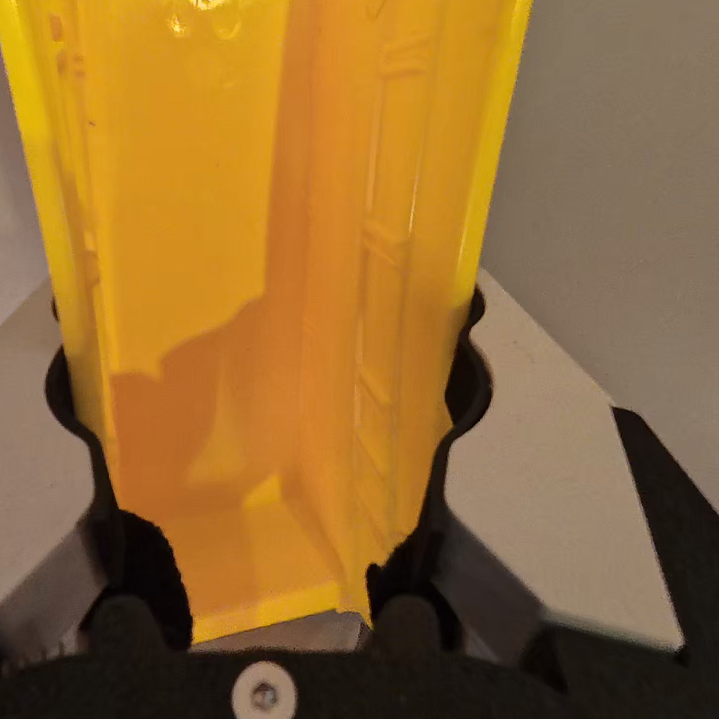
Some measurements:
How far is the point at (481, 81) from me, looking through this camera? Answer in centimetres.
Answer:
10.9
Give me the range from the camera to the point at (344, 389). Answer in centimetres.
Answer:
19.1
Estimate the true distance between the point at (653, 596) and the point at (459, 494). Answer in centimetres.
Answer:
2.2
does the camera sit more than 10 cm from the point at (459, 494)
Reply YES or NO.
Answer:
NO
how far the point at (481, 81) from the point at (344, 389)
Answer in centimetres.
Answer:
10.9
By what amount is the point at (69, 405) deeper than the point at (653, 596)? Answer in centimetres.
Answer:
2.5
